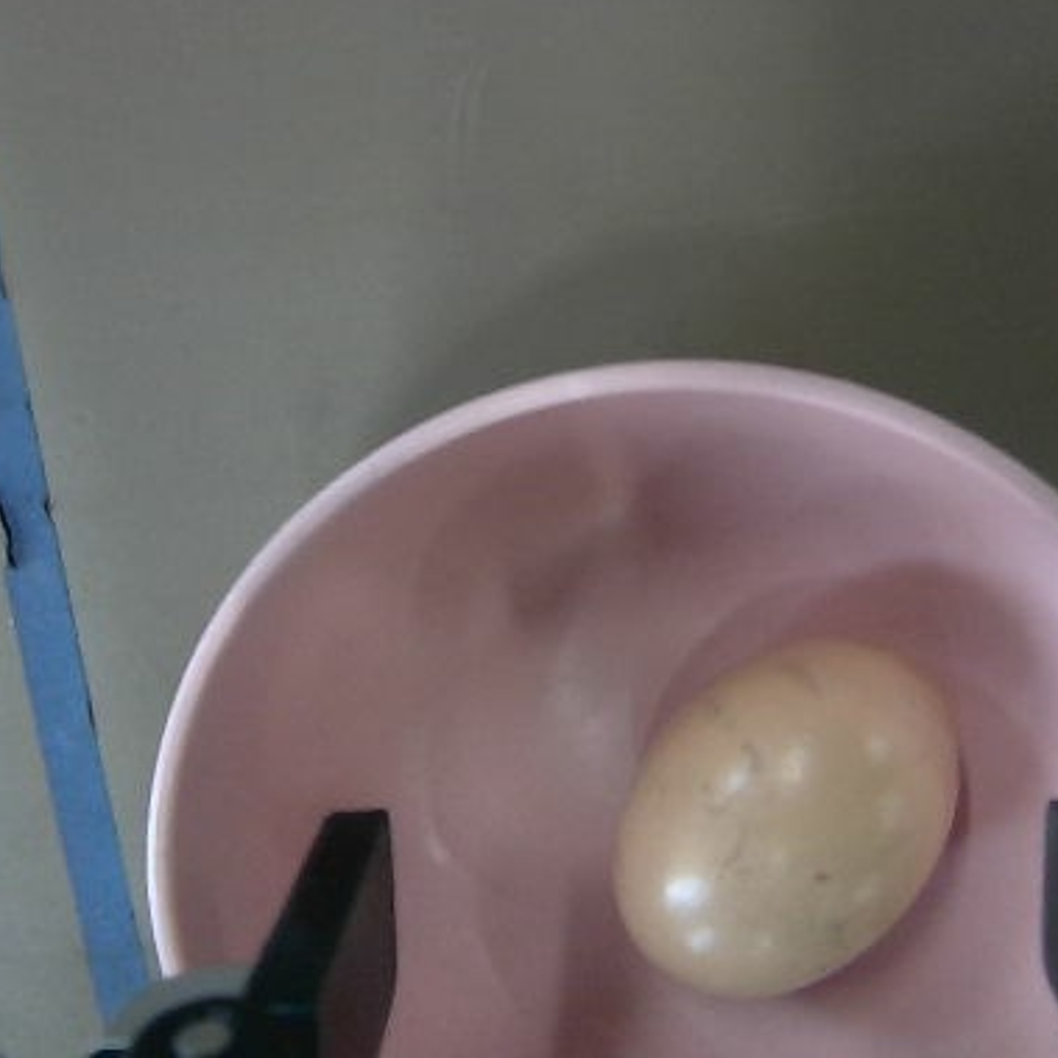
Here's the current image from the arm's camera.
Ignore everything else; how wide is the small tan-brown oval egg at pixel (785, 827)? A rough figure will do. 4 cm
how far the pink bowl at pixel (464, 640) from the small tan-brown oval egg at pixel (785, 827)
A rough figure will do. 5 cm
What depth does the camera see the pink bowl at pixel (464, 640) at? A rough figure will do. 19 cm
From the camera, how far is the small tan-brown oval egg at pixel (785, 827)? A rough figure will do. 18 cm
